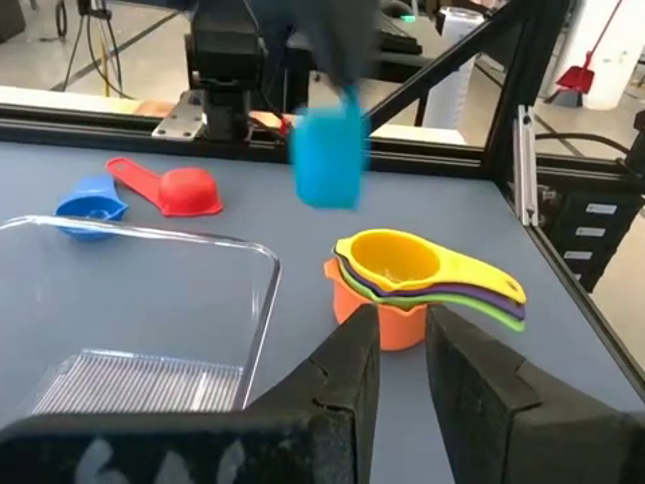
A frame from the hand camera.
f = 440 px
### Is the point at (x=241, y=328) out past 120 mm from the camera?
yes

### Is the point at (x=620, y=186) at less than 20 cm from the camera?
no

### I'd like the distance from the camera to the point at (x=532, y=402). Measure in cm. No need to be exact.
around 6 cm

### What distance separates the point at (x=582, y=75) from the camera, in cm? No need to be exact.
around 348 cm

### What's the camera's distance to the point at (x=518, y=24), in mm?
around 473 mm

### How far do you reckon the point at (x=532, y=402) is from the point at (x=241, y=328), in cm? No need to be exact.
around 24 cm

